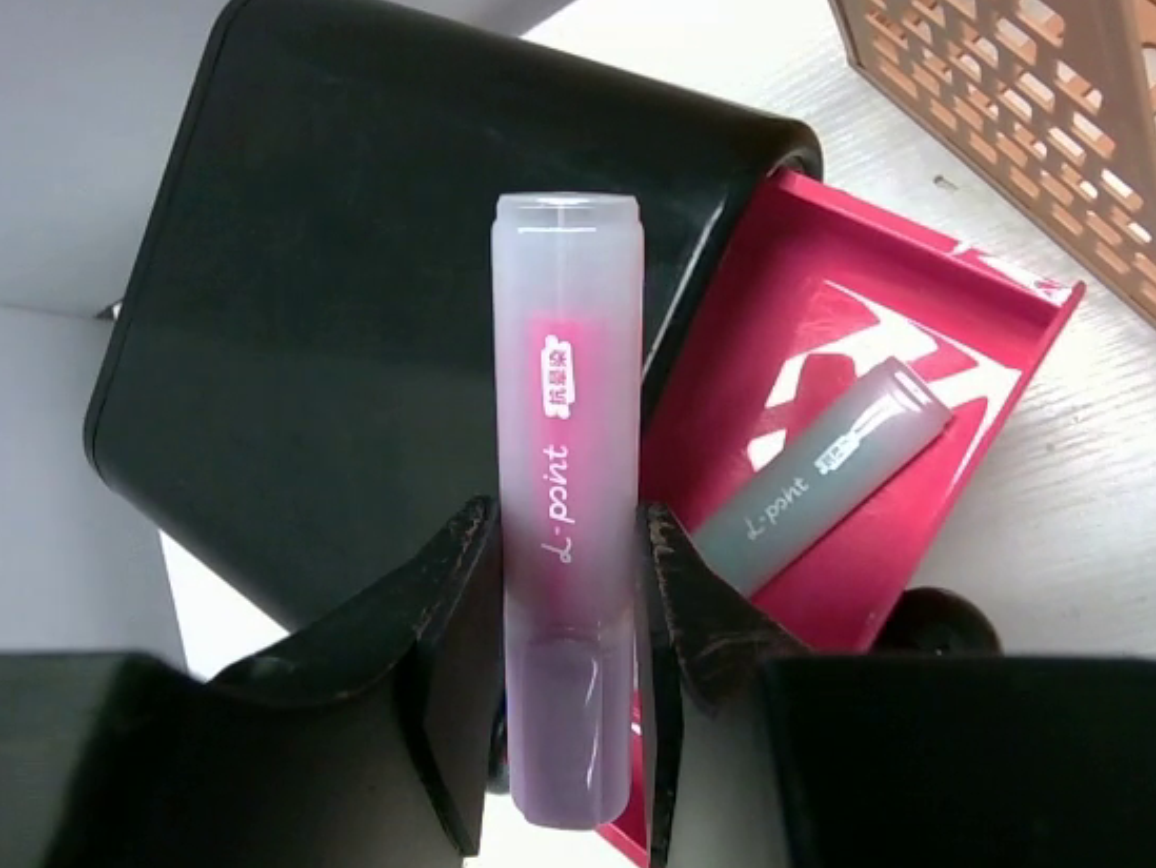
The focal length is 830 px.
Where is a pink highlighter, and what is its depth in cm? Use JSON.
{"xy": [567, 251], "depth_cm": 12.7}
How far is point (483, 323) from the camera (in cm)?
21.4
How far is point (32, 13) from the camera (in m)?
0.350
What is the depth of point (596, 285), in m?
0.129
